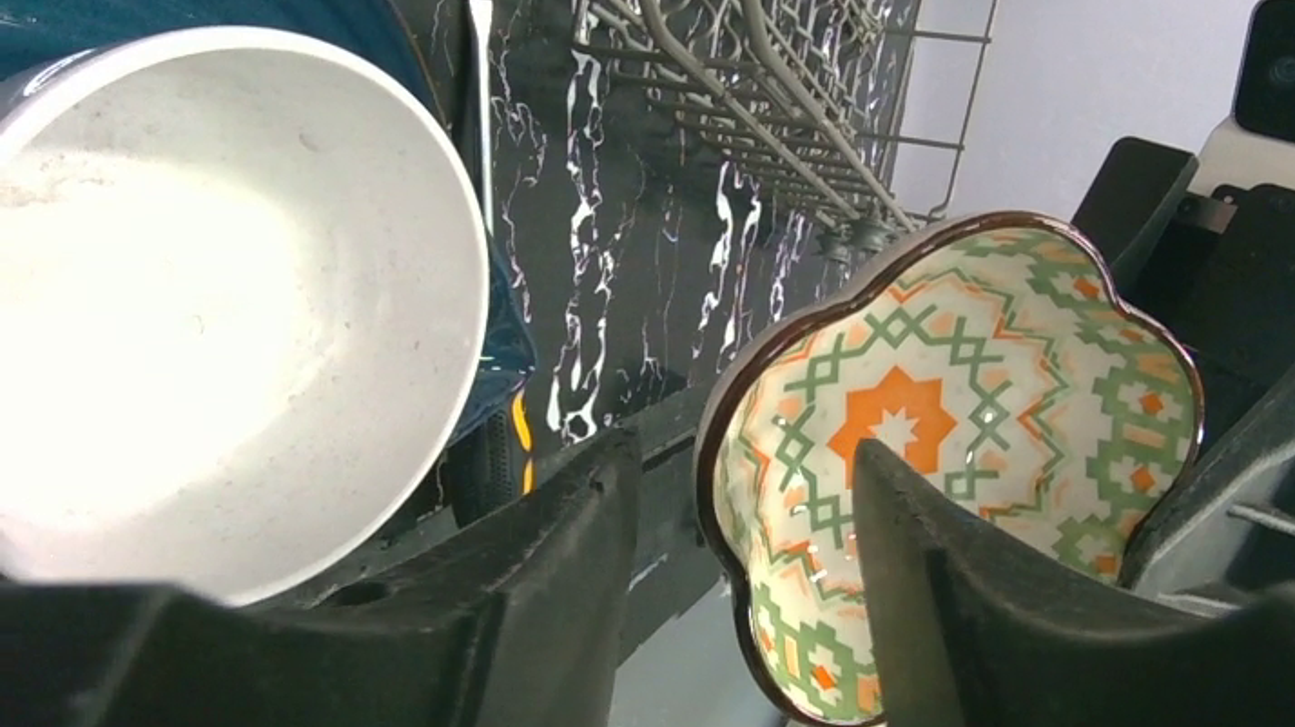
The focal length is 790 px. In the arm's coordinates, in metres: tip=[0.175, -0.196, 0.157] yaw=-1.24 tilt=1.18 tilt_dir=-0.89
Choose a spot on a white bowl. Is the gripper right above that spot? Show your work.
White bowl: pixel (242, 236)
Going straight down, the gripper lands at: (742, 445)
Gap right in the picture ~ -0.001 m
Gap up in the picture ~ 0.022 m
Picture right, in the arm's axes = (cos(yaw), sin(yaw)) = (cos(-1.24), sin(-1.24)) = (0.325, -0.946)
Picture up, in the arm's axes = (-sin(yaw), cos(yaw)) = (0.946, 0.325)
Move = gap right * picture right + gap up * picture up = -0.001 * (0.325, -0.946) + 0.022 * (0.946, 0.325) = (0.020, 0.008) m
Target = tip + move = (0.175, -0.196) + (0.020, 0.008) = (0.195, -0.188) m
Length of the move = sqrt(0.020**2 + 0.008**2) = 0.022 m
Lined up (within 0.02 m)? 0.022 >= 0.02, so no
